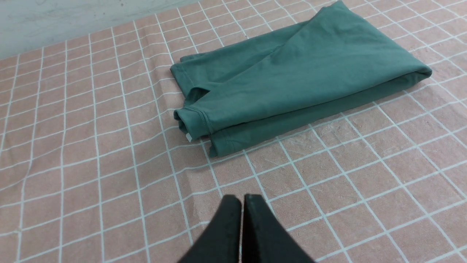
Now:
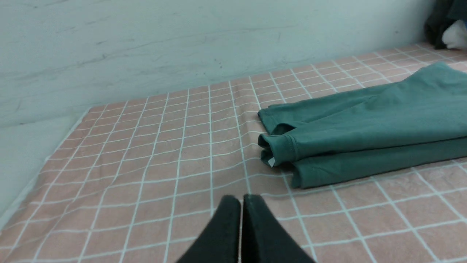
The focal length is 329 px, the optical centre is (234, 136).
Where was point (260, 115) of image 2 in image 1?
[173, 72]
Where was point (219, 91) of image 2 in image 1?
[124, 36]
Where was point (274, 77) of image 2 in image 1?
[183, 15]
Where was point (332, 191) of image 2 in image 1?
[245, 156]
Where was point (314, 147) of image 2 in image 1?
[225, 123]
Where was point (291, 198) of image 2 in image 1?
[210, 168]
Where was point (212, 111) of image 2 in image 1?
[121, 66]
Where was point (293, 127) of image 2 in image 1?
[207, 90]
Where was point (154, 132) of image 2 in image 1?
[60, 99]
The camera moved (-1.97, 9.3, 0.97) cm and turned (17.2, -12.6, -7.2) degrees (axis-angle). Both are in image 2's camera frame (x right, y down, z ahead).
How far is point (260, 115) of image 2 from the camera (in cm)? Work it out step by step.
Same point in image 1: (173, 72)
Lens distortion: small
Without the rotation = (173, 72) rotated by (-17.2, 12.6, 7.2) degrees = (249, 170)
Disparity in y = 170 − 115 = 55 px
Pixels from centre = 170 − 136 = 34 px
Depth = (focal length × move down − pixels from centre × move ahead) ÷ disparity = (329 × 9.3 − 34 × 0.97) ÷ 55 = (3059.7 − 32.98) ÷ 55 = 3026.72 ÷ 55 = 55.0 cm
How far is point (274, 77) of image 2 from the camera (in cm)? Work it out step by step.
Same point in image 1: (183, 15)
Lens distortion: small
Without the rotation = (183, 15) rotated by (-17.2, 12.6, 7.2) degrees = (266, 119)
Disparity in y = 119 − 77 = 42 px
Pixels from centre = 119 − 136 = -17 px
Depth = (focal length × move down − pixels from centre × move ahead) ÷ disparity = (329 × 9.3 − (-17) × 0.97) ÷ 42 = (3059.7 − (-16.49)) ÷ 42 = 3076.19 ÷ 42 = 73.2 cm
